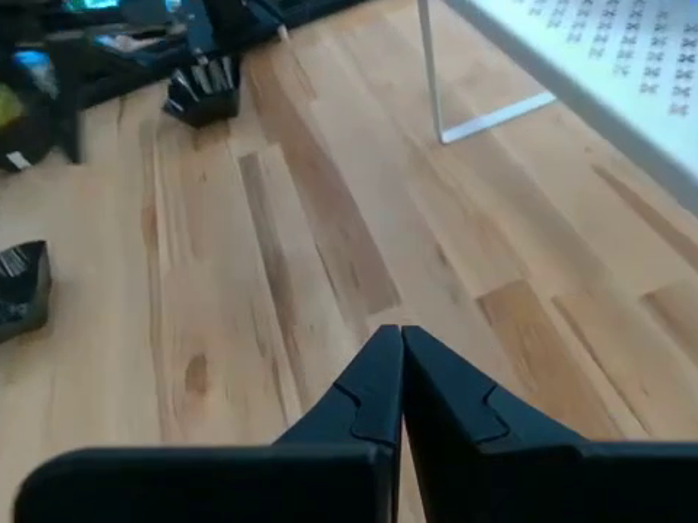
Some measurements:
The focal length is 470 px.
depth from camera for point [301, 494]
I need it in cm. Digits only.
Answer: 3.5
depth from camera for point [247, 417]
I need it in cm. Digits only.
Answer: 30.9
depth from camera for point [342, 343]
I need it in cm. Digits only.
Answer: 32.5
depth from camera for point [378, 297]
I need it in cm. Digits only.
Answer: 34.1
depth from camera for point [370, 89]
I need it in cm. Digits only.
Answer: 49.6
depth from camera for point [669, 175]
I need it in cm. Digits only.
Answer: 16.3
